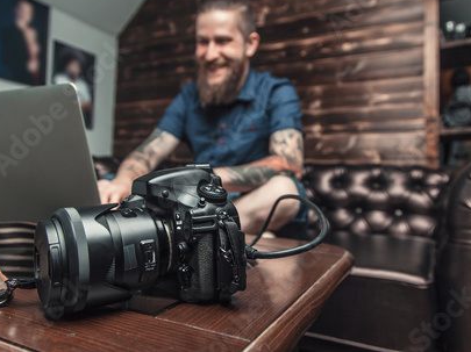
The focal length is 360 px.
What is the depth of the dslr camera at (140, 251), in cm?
40.2
